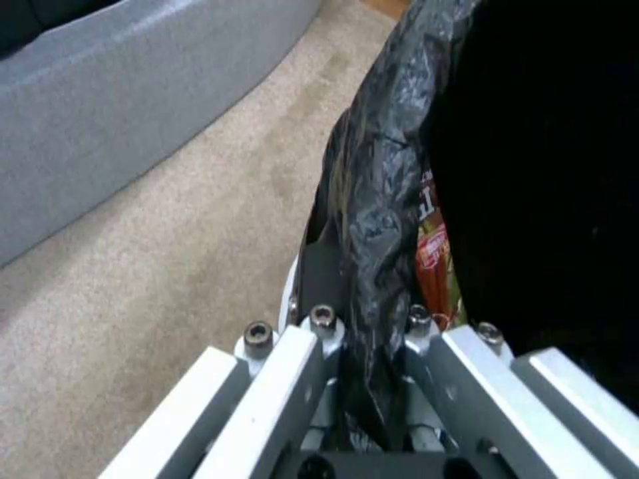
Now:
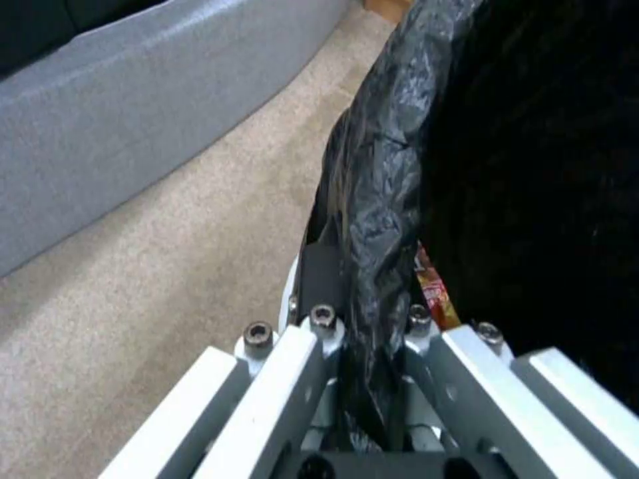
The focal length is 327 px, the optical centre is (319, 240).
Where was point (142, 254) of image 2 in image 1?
[122, 253]
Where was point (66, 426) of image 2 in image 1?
[47, 429]
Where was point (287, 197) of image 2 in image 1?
[269, 189]
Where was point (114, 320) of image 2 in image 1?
[95, 321]
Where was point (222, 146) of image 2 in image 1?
[202, 140]
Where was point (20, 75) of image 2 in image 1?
out of view
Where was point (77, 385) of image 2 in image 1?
[58, 387]
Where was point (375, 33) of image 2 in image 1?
[356, 19]
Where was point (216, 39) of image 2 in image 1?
[190, 32]
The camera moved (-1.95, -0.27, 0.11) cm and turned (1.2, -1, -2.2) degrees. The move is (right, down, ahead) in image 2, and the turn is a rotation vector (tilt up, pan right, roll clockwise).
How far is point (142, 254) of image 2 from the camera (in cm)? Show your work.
In image 1: (122, 253)
Lens distortion: small
With the camera's turn undone = (122, 253) rotated by (-1.2, 1, 2.2) degrees = (129, 252)
Parallax in x = 129 - 142 = -13 px
Pixels from centre = 129 - 319 = -190 px
Depth = (focal length * move right - pixels from centre * move ahead) / parallax = (327 * (-1.95) - (-190) * 0.11) / (-13) = (-637.65 - (-20.9)) / (-13) = -616.75 / (-13) = 47.4 cm
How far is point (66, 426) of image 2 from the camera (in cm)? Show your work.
In image 1: (47, 429)
Lens distortion: small, but non-square pixels can throw off triangulation
Depth by eye ~ 36.9 cm
